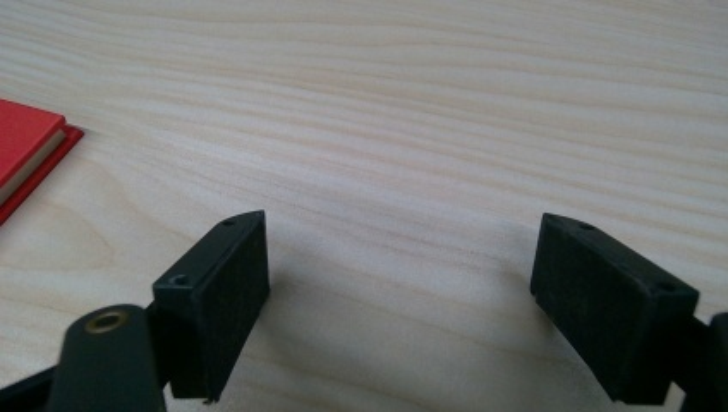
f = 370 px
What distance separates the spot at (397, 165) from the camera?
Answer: 12 centimeters
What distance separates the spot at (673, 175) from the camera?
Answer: 12 centimeters
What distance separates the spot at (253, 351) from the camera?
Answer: 9 centimeters
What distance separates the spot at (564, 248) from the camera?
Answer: 8 centimeters
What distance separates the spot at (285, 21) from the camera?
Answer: 16 centimeters
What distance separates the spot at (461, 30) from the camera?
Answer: 16 centimeters
